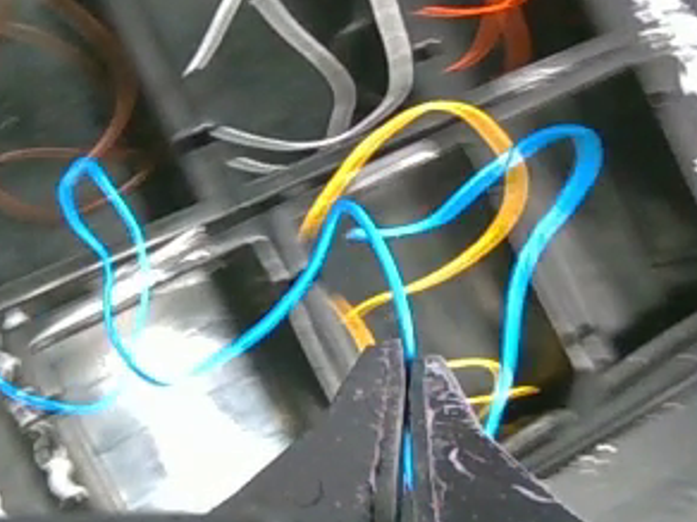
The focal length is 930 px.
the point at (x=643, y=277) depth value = 570 mm.
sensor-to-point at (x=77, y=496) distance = 451 mm.
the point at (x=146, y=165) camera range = 457 mm.
